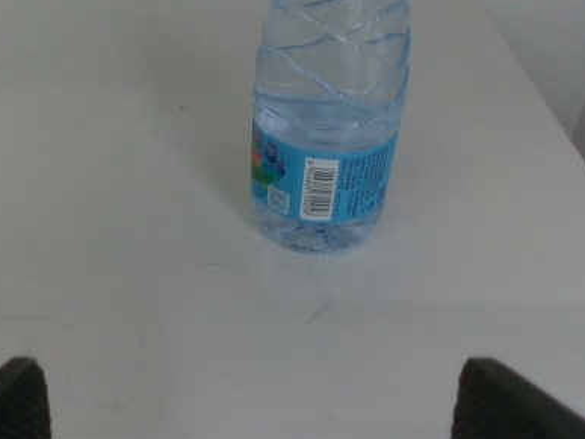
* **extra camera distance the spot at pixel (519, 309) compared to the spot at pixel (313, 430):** 6 cm
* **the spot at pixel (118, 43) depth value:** 47 cm
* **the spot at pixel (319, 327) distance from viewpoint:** 29 cm
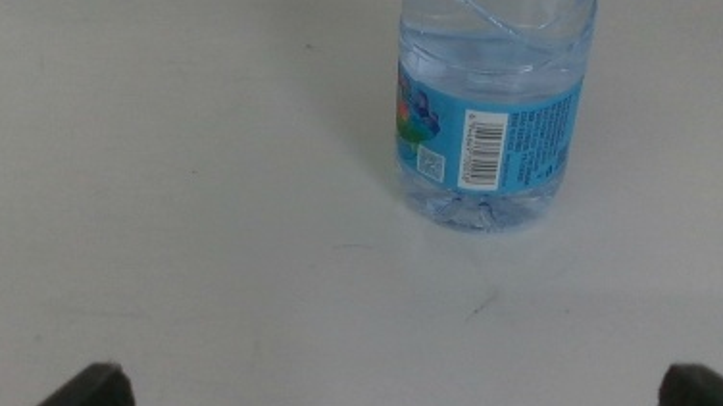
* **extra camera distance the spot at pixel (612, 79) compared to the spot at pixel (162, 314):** 11 cm
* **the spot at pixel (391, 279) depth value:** 30 cm
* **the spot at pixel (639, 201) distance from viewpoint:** 34 cm
